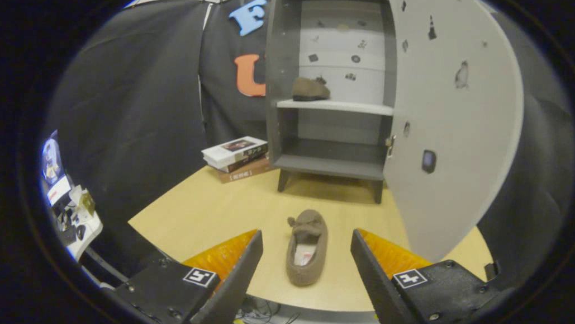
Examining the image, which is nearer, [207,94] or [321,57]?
[321,57]

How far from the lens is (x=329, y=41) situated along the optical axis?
55.9 centimetres

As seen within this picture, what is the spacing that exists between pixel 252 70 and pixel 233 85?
15.8 cm

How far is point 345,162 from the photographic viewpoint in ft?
1.83

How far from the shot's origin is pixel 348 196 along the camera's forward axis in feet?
1.93

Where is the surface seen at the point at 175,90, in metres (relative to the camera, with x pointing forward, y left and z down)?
(0.859, 0.702, -0.492)

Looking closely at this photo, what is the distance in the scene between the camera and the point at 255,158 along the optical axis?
776mm

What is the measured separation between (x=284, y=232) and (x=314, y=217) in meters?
0.11

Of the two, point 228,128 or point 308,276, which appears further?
point 228,128

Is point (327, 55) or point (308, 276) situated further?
point (327, 55)

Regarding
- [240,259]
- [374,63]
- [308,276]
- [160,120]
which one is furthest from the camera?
[160,120]

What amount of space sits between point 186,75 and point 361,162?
1.15m

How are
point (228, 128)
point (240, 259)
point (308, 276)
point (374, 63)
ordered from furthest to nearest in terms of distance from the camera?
point (228, 128) → point (374, 63) → point (308, 276) → point (240, 259)

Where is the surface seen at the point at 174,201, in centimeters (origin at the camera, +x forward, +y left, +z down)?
(54.0, 41.5, 16.1)

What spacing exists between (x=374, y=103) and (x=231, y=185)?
672mm

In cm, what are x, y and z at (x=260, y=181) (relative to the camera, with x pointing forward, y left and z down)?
(71.4, 11.1, 8.7)

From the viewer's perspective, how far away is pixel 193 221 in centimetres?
45.1

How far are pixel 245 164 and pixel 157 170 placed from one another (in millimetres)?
633

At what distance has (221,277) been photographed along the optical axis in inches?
2.90

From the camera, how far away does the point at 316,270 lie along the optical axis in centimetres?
26.0

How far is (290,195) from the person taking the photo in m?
0.61

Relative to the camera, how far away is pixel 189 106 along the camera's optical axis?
0.98 meters

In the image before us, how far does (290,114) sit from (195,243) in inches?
22.39
